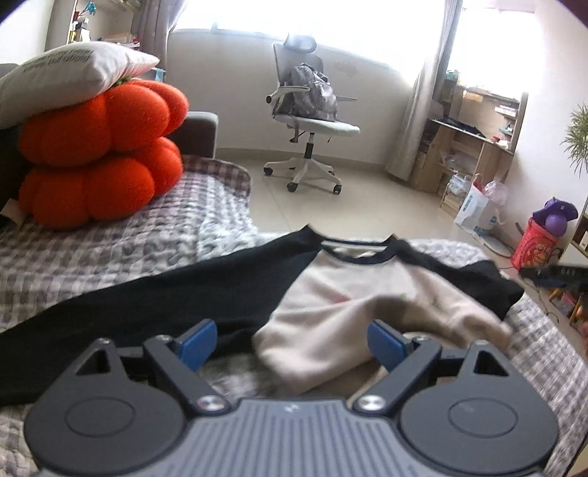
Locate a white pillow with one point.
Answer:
(66, 70)

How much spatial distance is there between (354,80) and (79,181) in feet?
7.465

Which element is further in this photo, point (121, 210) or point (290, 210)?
point (290, 210)

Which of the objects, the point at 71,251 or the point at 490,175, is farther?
the point at 490,175

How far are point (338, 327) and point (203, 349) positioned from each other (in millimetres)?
121

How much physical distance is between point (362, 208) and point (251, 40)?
1500 millimetres

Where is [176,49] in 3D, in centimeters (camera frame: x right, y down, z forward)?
(-82.2, -150.8, 141.2)

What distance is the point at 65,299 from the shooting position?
229 millimetres

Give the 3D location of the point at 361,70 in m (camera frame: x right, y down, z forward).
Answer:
(0.587, -1.596, 1.871)

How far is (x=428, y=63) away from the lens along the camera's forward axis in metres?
1.707

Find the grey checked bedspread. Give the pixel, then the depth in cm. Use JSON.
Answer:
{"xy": [110, 250], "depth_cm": 31.8}

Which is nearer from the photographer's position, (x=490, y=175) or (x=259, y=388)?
(x=259, y=388)

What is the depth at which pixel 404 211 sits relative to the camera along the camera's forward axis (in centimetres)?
174.2

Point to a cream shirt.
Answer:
(349, 294)

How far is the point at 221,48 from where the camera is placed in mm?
1514

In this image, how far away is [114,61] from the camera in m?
0.274

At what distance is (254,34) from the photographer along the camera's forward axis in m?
1.515

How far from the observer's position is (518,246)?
4.499 feet

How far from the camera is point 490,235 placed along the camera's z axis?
168.1cm

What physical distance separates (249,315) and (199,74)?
2032 millimetres
